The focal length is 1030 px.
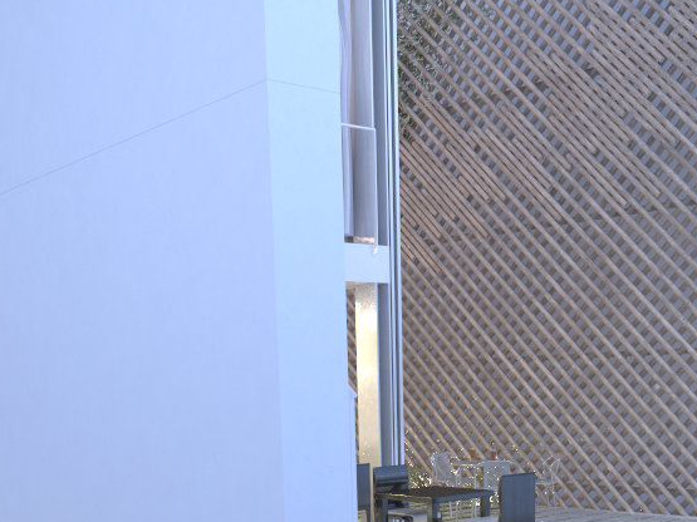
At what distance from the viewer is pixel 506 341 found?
6592 mm

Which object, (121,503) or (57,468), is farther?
(57,468)

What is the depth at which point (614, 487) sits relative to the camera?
598cm

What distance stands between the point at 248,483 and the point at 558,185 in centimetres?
446

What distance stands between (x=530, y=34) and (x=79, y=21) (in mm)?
5839

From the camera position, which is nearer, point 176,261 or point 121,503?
point 176,261

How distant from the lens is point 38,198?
10.4 ft

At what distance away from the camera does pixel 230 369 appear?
2.38 m

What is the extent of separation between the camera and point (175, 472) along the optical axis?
256 cm

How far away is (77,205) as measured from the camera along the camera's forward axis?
298 centimetres

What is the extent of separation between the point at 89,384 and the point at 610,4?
4402mm

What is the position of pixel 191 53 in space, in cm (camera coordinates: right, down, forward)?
(-35, -43, 253)

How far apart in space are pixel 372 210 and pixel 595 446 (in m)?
2.15

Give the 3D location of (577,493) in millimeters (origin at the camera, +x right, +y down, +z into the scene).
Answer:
(1566, 1543, 6950)

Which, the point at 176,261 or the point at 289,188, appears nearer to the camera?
the point at 289,188

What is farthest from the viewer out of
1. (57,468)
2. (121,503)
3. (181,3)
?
(57,468)

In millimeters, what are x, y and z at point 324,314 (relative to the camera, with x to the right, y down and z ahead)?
(-52, 118, 2334)

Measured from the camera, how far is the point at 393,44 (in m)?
5.16

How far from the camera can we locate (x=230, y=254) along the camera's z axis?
2394mm

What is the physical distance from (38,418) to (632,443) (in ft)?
12.6

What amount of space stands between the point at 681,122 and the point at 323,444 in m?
4.28

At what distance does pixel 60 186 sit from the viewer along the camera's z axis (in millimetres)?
3060

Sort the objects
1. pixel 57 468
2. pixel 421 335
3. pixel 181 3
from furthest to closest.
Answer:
1. pixel 421 335
2. pixel 57 468
3. pixel 181 3
